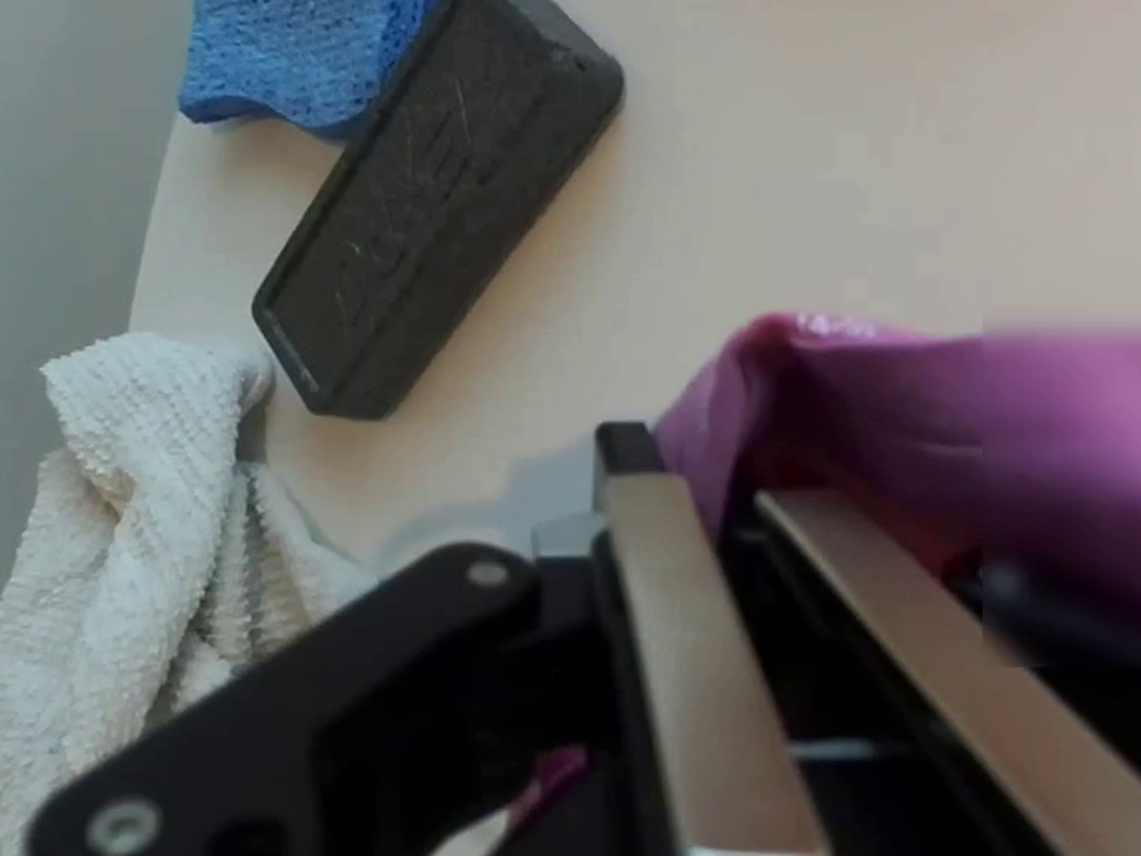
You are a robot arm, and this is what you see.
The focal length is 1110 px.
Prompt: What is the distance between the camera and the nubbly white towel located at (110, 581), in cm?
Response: 32 centimeters

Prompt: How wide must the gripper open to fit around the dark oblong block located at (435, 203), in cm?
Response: 6 centimeters

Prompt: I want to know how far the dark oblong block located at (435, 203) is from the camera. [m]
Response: 0.29 meters

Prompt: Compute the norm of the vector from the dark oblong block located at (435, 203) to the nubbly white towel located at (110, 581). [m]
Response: 0.15 meters

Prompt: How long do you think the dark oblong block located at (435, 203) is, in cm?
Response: 13 centimeters

